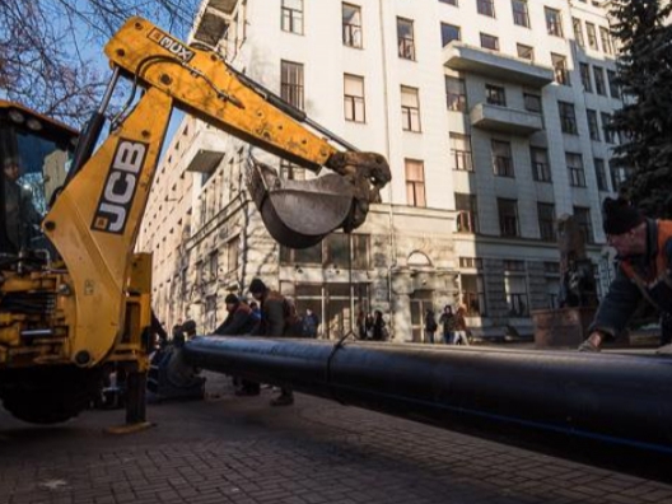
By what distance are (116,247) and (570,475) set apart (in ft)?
13.8

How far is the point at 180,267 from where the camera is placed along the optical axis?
35982 millimetres

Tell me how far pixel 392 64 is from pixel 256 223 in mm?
11530

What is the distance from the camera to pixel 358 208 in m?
6.45

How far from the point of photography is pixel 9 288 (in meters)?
4.68

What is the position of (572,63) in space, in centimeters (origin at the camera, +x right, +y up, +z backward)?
(1481, 1205, -3604)

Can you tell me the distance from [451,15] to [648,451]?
32.4 meters

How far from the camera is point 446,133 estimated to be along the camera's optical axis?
2852 centimetres

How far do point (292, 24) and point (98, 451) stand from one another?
2358cm

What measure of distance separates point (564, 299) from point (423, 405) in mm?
14277

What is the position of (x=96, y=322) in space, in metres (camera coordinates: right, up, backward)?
(-2.19, -0.64, -4.92)

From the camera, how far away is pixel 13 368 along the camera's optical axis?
5.10 meters

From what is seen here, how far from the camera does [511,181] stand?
1224 inches

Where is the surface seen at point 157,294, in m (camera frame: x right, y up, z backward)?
(-15.34, -3.61, -46.65)

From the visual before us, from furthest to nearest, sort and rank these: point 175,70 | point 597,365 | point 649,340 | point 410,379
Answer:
point 649,340 > point 175,70 > point 410,379 > point 597,365

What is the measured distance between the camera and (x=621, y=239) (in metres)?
3.77

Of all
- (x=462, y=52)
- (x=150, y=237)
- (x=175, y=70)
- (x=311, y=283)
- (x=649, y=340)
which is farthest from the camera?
(x=150, y=237)

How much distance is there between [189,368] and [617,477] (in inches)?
247

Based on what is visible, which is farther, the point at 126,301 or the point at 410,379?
the point at 126,301

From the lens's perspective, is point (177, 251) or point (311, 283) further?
point (177, 251)

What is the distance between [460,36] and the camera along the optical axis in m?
31.3

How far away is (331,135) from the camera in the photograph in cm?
669

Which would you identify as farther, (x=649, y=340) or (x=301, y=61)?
(x=301, y=61)
